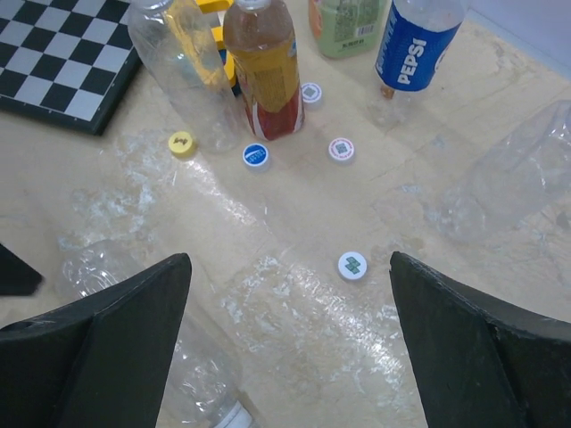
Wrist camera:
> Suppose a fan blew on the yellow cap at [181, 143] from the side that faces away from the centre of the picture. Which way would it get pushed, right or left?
right
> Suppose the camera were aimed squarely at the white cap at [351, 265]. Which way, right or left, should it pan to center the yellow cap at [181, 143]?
left
